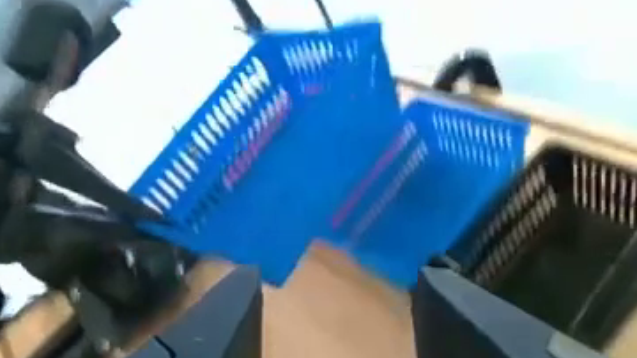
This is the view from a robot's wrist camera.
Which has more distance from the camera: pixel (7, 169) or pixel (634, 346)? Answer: Pixel (634, 346).
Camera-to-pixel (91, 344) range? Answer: 23.1 inches.
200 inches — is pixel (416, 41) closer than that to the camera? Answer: Yes.
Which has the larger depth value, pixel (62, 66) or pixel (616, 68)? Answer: Pixel (616, 68).
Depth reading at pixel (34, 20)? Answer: 10.9 inches.
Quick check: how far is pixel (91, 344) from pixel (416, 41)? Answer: 77.1 inches.
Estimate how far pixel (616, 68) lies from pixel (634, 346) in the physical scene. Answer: 64.5 inches.
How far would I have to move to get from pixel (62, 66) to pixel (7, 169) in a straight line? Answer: 2.4 inches.
